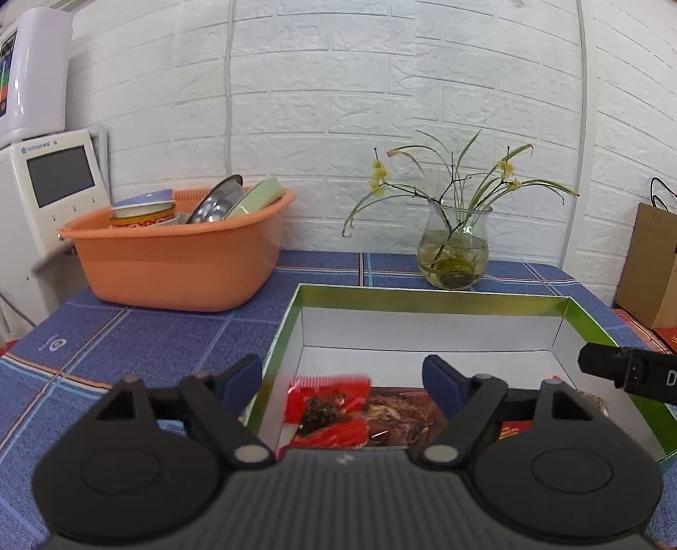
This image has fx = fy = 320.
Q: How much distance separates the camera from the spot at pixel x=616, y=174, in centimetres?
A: 45.9 centimetres
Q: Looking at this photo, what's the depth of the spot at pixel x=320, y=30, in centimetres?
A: 42.1 centimetres
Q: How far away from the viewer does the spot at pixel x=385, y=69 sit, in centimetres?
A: 44.4 centimetres
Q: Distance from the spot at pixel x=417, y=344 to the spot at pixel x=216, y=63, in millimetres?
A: 544 millimetres
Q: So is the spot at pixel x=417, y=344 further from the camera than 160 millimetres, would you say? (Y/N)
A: Y
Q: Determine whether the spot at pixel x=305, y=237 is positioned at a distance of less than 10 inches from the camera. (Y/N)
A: N
